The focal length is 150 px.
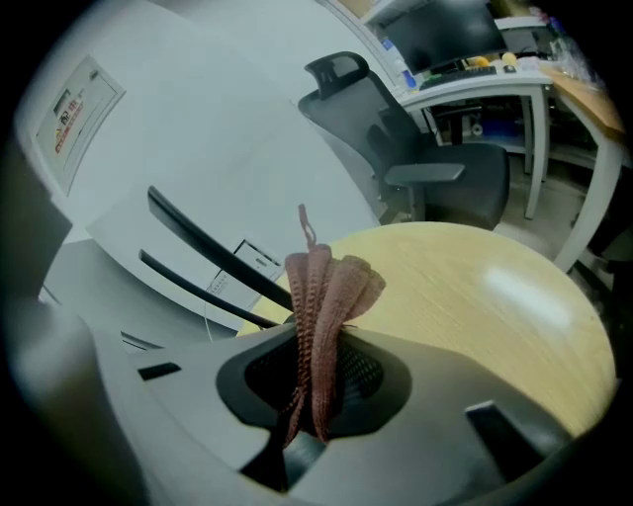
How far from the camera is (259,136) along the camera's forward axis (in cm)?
42.0

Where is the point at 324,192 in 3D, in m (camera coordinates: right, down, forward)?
(0.031, -0.238, 0.591)

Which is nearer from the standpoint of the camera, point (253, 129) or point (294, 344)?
point (294, 344)

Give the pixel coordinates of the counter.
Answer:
(495, 296)

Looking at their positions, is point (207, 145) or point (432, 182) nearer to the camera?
point (432, 182)

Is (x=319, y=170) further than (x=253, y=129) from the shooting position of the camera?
Yes

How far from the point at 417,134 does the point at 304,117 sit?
602 mm

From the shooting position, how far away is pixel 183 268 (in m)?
0.441

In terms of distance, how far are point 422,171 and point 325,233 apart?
1.436 ft

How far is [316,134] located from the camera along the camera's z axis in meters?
0.495

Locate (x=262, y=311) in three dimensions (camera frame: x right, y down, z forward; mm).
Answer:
(-126, 143, 317)

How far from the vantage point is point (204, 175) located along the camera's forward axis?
388 millimetres

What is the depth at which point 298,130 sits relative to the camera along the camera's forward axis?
46.4 cm

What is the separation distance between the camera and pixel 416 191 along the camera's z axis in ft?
1.265

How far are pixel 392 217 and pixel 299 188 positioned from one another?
842mm

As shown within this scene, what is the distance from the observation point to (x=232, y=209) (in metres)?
0.465

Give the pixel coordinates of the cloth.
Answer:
(322,287)

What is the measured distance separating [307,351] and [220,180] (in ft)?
1.790

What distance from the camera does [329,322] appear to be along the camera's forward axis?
0.284 ft
